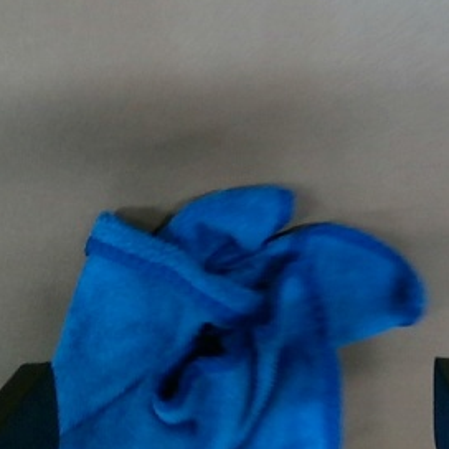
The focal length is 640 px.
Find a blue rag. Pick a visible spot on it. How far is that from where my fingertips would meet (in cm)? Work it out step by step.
Where the fingertips would meet: at (245, 372), depth ≈ 16.4 cm
Blue rag: at (208, 322), depth ≈ 20.3 cm
Ahead = object depth - fingertip depth = 20.3 - 16.4 = 3.9 cm
Right of the fingertips ≈ -1.4 cm
Down from the fingertips ≈ -0.1 cm
Total distance = √(ahead² + right² + down²) = √(3.9² + (-1.4)² + (-0.1)²) = 4.1 cm
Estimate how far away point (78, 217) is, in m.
0.222
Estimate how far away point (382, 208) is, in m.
0.221
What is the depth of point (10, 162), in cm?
22.0
